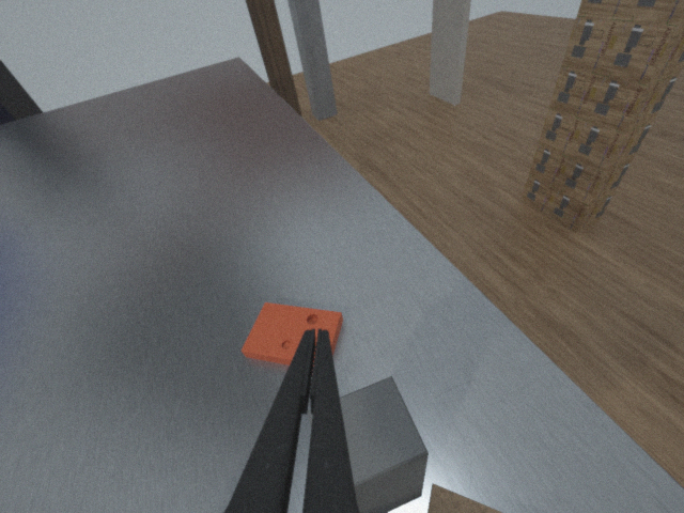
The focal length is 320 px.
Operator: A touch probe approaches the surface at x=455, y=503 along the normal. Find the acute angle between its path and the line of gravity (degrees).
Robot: 0°
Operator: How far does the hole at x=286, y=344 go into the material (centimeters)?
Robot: 0.3 cm
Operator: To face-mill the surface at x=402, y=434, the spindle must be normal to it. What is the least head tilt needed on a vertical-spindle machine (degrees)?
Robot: 0°
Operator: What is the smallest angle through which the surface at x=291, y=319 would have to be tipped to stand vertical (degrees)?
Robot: 90°
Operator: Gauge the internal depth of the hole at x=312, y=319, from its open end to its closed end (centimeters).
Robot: 0.6 cm
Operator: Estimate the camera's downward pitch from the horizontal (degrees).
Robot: 45°
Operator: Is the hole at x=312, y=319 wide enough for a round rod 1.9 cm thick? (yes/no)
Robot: no
